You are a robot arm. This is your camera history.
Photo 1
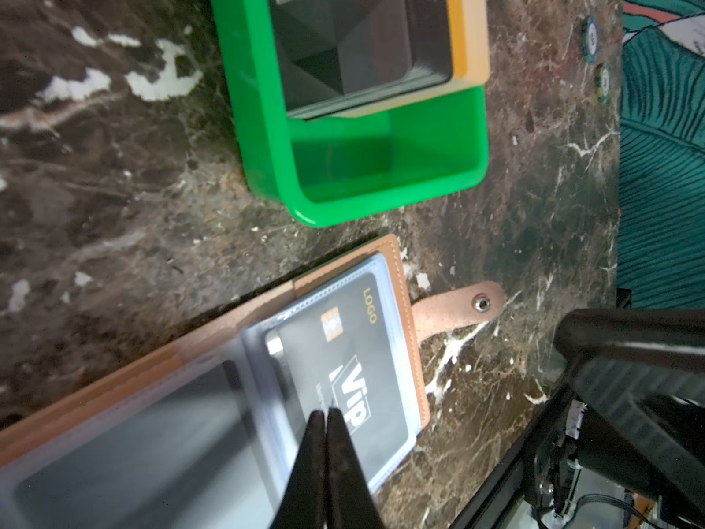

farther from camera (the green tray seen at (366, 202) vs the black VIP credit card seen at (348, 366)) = black VIP credit card
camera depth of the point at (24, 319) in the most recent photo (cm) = 7
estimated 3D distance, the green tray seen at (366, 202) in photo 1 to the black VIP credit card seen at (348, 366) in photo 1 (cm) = 7
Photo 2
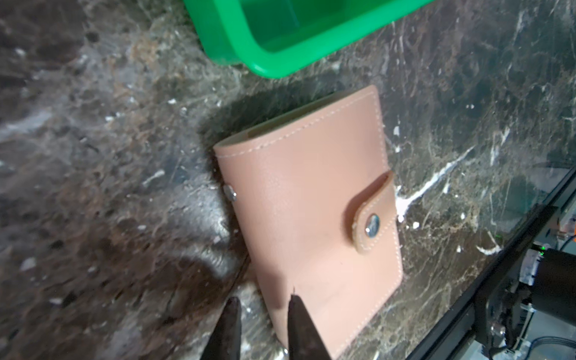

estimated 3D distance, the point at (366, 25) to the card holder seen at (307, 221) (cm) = 7
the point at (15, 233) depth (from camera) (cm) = 6
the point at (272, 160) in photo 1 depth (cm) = 6
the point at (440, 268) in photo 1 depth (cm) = 18
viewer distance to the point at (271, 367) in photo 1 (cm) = 10
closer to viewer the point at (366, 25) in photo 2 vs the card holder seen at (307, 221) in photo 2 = point at (366, 25) in photo 2
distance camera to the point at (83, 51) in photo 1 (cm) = 7
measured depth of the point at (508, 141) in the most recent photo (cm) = 26
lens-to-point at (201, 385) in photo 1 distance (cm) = 9
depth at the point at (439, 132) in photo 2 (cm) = 19
